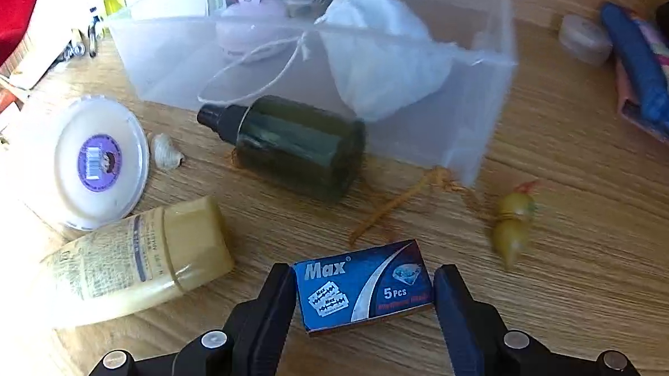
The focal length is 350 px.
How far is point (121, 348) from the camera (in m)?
0.112
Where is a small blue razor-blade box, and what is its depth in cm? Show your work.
Location: (353, 287)
Opposite edges: (299, 299), (427, 273)
Span in the image = √((427 - 299)² + (299 - 273)²) = 131 px
Real span ≈ 4.6 cm
Distance from the camera = focal length × real span / span in the image = 350 × 4.6 / 131 = 12.3 cm
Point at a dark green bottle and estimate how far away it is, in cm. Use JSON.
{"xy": [306, 148], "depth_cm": 14.4}
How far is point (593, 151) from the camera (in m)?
0.197
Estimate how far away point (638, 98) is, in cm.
18.7
